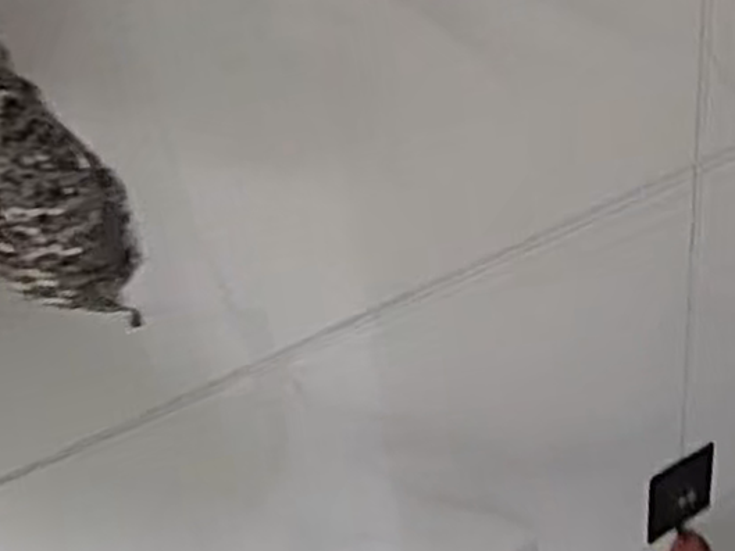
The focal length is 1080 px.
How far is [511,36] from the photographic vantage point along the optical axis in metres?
0.532

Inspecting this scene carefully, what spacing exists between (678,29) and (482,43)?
0.457 feet

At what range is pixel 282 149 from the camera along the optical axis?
495mm

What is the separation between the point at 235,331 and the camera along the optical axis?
0.513 meters

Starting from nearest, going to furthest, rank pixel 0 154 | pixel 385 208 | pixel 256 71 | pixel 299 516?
pixel 0 154
pixel 256 71
pixel 385 208
pixel 299 516

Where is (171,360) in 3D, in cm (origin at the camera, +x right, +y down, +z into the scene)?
(-9.0, 3.9, 49.8)

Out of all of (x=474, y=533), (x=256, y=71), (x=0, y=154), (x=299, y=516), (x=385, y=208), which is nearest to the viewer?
(x=0, y=154)

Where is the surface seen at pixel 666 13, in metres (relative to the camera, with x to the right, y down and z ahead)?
(0.161, -0.141, 0.586)

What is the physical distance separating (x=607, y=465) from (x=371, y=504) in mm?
195

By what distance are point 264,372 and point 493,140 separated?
0.536 feet

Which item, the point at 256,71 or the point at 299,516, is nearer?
the point at 256,71

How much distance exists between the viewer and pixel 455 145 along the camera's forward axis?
53.8 centimetres

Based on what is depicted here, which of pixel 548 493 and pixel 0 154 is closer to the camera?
pixel 0 154

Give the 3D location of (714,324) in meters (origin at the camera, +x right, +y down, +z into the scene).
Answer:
(0.236, 0.033, 0.721)

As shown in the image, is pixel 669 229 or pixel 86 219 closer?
pixel 86 219

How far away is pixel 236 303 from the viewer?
50.7cm

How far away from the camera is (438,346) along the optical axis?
575 mm

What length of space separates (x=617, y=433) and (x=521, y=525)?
9.0cm

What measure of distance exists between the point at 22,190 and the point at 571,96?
329 millimetres

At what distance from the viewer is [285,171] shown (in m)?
0.500

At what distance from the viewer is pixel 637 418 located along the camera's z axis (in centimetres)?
71.7

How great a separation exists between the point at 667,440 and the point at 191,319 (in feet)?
1.322

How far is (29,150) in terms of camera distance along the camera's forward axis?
32.0 cm
